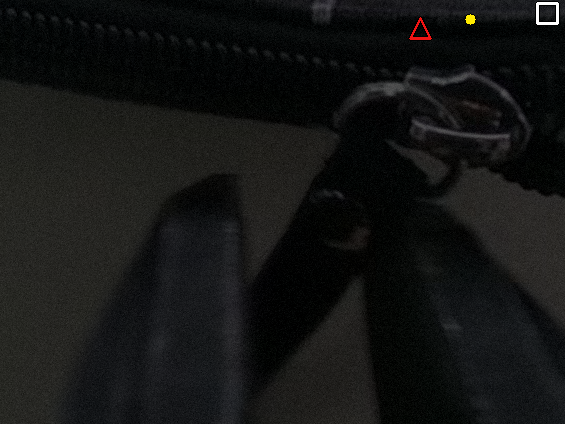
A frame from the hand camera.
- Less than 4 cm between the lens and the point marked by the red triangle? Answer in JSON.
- {"value": false}
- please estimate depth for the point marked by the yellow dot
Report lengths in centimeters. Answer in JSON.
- {"value_cm": 8.3}
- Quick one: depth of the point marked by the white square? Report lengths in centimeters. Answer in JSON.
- {"value_cm": 8.4}
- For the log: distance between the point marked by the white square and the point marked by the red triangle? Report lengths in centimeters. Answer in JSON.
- {"value_cm": 1.3}
